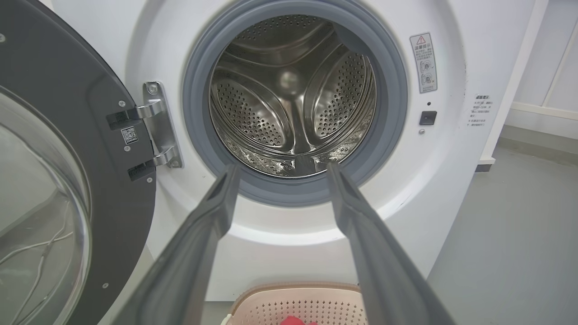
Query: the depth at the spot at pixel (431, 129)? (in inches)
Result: 13.8
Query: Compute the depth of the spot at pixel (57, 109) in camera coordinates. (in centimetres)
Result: 22.0
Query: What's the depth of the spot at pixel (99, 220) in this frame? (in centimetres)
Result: 27.0
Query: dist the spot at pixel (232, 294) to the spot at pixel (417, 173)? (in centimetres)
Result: 48.9
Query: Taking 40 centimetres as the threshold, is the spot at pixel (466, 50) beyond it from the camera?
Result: nope
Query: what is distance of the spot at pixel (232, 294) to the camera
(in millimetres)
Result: 526
